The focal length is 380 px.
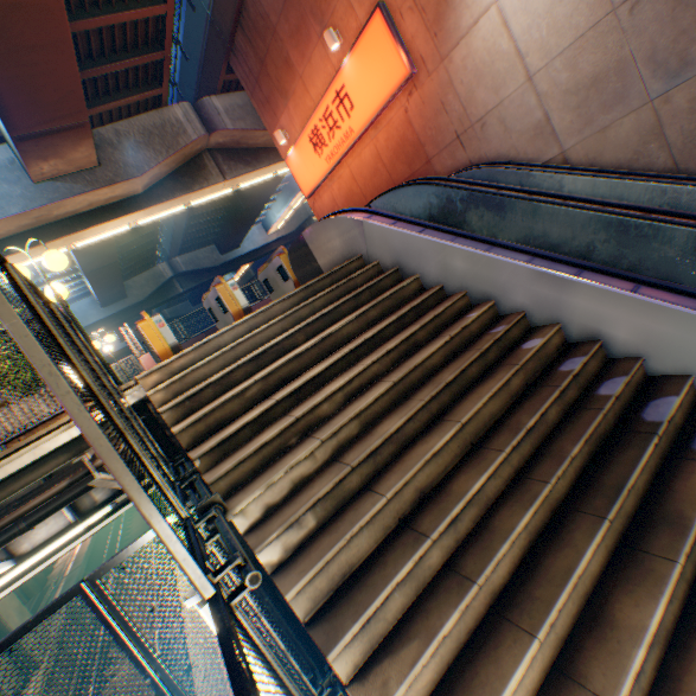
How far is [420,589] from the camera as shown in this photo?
2.81 meters

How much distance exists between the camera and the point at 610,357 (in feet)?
13.8

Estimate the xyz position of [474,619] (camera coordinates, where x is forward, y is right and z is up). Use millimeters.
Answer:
(2621, 867, -1849)

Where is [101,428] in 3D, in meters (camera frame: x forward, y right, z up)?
(1.85, -1.19, -0.39)

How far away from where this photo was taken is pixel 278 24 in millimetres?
11213

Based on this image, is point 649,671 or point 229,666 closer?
point 229,666

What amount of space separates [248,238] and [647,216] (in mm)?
37595

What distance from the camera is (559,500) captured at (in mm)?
3143

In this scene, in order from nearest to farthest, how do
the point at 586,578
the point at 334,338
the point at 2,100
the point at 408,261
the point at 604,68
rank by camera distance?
the point at 586,578 < the point at 334,338 < the point at 408,261 < the point at 604,68 < the point at 2,100

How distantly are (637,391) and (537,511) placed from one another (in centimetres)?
189

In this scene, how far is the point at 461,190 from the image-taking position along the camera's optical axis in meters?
6.71

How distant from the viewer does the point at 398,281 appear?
6120mm

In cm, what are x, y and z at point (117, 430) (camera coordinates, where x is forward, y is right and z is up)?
(285, -170, -61)

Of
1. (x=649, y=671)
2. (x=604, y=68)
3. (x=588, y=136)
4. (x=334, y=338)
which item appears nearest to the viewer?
(x=649, y=671)

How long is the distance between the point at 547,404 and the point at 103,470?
6299 millimetres

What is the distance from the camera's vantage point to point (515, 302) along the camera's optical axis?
15.6 feet

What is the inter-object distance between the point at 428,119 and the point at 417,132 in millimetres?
466

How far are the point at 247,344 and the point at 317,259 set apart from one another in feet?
10.8

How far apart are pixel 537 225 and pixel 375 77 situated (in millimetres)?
6419

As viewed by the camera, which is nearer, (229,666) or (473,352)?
(229,666)

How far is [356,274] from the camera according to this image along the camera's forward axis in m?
6.16

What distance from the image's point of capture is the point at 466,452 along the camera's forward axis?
3.60 m

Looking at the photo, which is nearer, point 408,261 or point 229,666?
point 229,666
